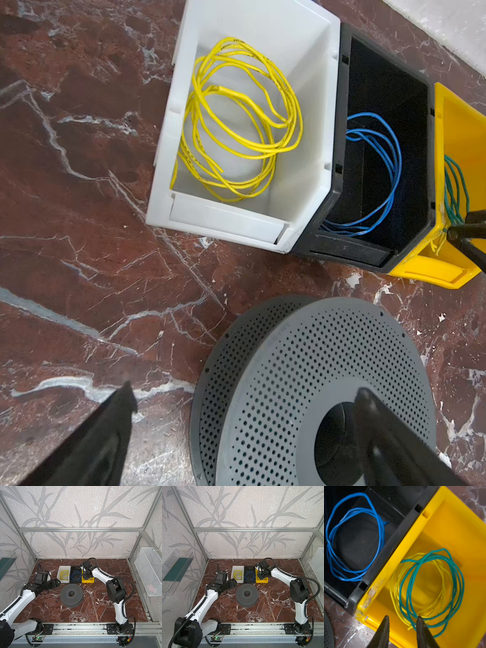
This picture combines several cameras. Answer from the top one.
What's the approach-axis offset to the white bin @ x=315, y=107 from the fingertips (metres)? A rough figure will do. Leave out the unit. 0.19
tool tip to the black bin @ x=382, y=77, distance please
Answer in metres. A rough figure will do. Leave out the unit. 0.30
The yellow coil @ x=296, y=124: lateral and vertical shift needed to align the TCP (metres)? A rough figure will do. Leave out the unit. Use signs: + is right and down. 0.05, -0.07
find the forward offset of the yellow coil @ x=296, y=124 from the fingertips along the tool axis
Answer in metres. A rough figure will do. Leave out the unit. 0.20
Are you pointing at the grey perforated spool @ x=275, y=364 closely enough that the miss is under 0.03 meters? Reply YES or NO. NO
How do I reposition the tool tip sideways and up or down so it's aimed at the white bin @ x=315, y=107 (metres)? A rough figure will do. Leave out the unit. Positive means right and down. 0.06, -0.08
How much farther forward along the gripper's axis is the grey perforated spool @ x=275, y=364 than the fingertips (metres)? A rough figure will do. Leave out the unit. 0.07
